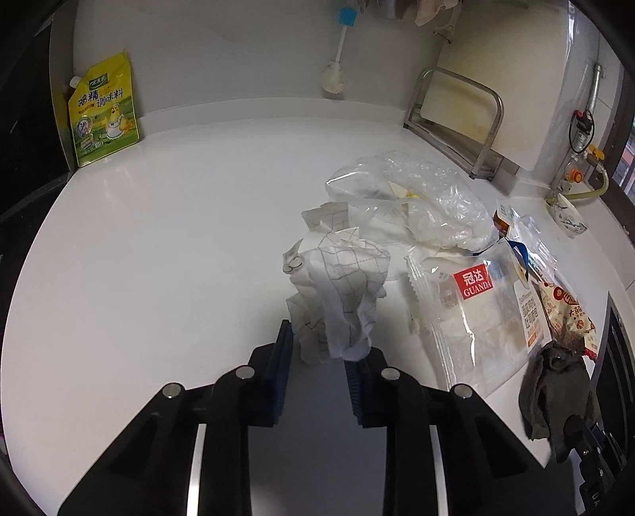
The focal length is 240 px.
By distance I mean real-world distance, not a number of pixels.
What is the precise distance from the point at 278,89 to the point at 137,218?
0.32 meters

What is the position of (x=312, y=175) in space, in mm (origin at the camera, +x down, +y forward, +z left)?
(-98, 248, 5)

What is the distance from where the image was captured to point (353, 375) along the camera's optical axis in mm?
84

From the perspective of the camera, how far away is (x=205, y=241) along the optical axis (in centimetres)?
16.8

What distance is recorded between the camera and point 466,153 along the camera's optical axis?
351 millimetres

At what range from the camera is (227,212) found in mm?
192

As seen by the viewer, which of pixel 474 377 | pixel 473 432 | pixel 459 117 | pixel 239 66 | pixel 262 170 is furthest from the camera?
pixel 459 117

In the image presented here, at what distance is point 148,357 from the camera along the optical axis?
108 mm

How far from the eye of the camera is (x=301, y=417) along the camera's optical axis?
4.14 inches

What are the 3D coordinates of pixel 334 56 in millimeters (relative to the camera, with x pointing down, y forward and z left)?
(-367, 308, -30)

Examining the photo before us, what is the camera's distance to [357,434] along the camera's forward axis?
0.10 meters

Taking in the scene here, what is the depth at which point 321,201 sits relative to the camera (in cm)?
21.9

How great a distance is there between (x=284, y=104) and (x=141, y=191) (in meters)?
0.29

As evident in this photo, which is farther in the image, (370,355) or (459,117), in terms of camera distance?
(459,117)

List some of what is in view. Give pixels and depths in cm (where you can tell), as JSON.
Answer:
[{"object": "clear bread wrapper", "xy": [472, 314]}, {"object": "yellow seasoning pouch", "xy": [103, 109]}, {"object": "white counter", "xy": [179, 246], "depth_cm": 16.2}, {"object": "crumpled paper", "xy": [337, 294], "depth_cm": 8.9}]

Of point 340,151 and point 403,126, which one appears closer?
point 340,151

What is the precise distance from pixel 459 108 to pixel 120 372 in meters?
0.56

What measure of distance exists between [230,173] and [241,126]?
0.529ft
